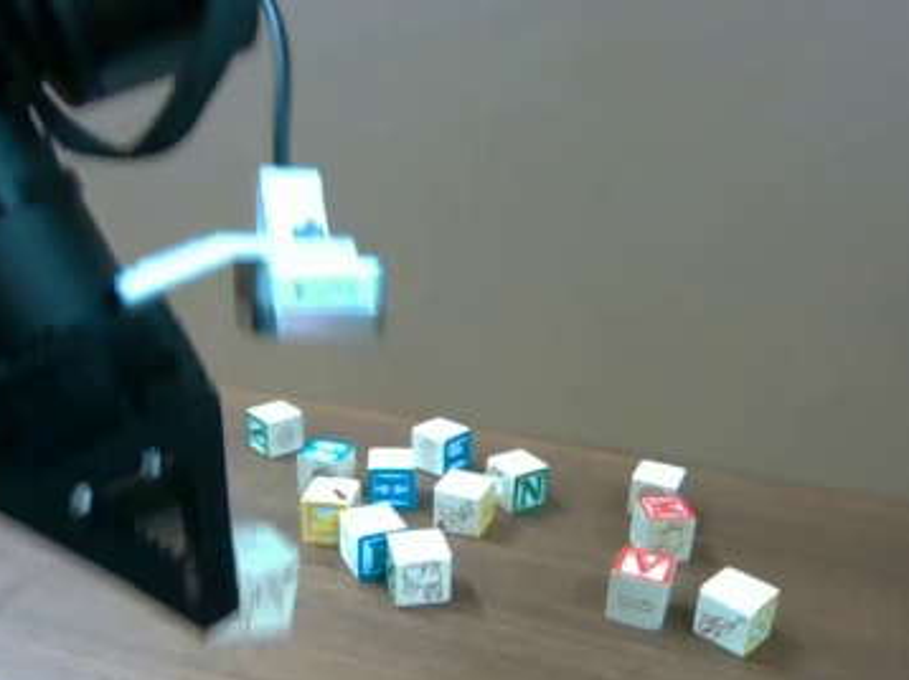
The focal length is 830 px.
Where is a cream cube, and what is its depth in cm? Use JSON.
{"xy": [735, 617], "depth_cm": 41.5}
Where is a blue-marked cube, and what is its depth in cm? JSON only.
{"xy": [440, 440], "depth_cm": 57.2}
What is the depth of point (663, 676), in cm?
40.4
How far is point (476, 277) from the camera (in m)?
0.618
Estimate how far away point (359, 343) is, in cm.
67.1
